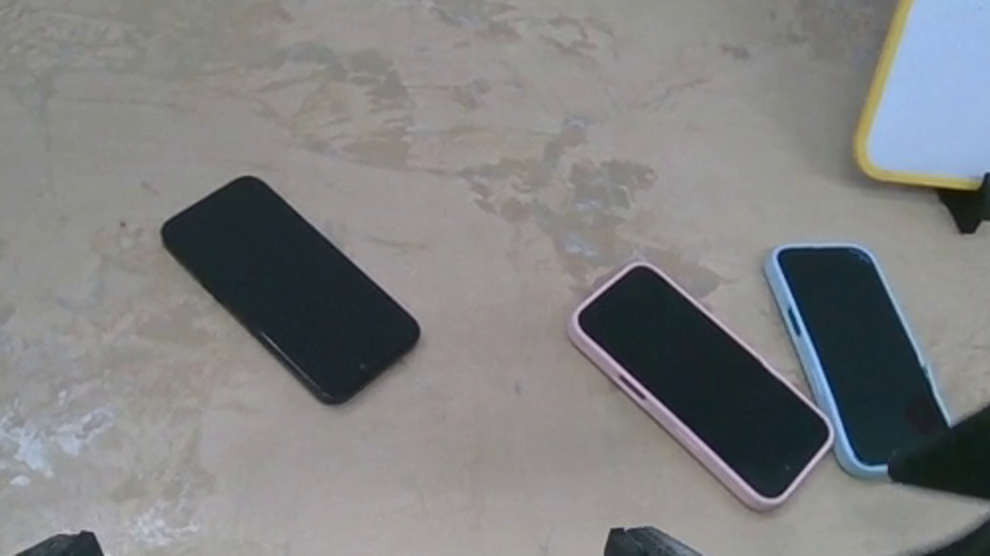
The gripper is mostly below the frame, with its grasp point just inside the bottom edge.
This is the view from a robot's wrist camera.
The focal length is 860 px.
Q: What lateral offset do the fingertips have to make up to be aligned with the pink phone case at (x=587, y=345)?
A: 11.0 centimetres to the right
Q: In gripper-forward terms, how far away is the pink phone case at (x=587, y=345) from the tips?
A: 26.3 centimetres
